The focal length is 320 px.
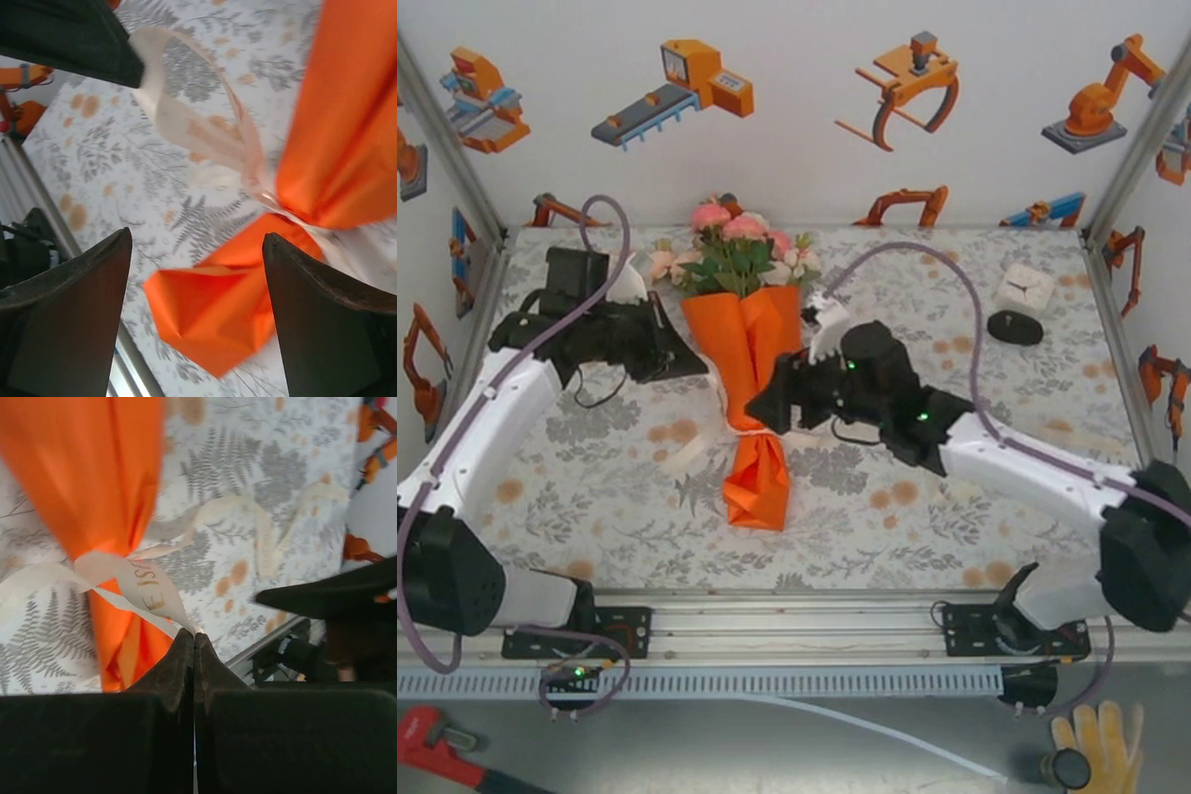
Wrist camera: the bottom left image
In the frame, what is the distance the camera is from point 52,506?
22.3 centimetres

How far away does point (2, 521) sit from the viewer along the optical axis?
260mm

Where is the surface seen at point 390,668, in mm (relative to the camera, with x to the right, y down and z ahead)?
(130, 50, 220)

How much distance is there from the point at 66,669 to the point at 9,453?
0.722 feet

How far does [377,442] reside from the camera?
709 mm

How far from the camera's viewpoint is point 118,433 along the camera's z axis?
0.764 feet

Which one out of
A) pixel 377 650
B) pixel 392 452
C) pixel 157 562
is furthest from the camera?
pixel 392 452

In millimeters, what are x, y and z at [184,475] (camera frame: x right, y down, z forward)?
(-17, -142, 381)

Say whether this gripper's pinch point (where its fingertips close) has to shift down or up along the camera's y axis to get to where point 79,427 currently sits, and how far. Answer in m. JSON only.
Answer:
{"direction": "up", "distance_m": 0.129}

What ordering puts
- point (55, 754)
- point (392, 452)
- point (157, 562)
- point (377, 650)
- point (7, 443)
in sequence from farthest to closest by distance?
point (392, 452), point (157, 562), point (377, 650), point (7, 443), point (55, 754)

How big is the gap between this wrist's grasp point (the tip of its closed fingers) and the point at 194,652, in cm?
3.7

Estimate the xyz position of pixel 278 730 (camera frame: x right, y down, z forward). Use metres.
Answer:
(0.008, 0.013, 0.031)

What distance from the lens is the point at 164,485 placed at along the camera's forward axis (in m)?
0.364

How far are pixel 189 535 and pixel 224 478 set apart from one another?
0.305 feet

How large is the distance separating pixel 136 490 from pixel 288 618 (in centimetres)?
48.0

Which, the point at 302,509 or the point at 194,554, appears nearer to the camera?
the point at 194,554

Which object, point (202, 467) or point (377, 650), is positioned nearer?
point (377, 650)

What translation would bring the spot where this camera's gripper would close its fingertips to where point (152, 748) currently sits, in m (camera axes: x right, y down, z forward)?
(-0.003, -0.001, -0.111)

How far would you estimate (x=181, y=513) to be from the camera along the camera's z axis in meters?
0.393

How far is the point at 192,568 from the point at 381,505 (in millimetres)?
555

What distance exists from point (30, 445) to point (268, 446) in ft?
1.240

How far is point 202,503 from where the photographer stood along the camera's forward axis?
1.358ft

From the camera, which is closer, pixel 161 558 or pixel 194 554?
pixel 161 558

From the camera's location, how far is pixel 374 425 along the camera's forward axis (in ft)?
2.300

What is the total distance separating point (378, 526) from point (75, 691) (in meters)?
0.740

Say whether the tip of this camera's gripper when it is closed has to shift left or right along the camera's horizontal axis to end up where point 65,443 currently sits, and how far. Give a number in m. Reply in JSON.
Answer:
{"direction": "left", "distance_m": 0.084}

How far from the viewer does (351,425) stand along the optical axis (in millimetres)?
644
